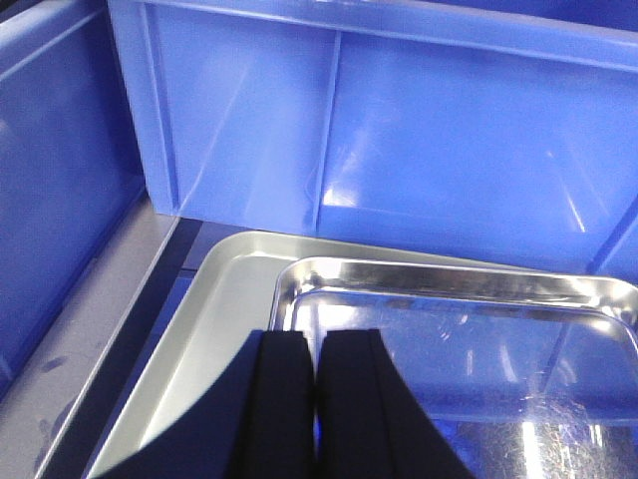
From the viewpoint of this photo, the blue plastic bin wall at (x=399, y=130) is 12 in away.
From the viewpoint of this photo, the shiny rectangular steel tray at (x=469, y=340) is 12 in away.
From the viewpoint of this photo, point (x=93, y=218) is 14 in away.
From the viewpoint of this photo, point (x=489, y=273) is 13 in away.
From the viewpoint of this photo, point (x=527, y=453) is 10 in away.
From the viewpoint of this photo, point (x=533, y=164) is 12 in away.
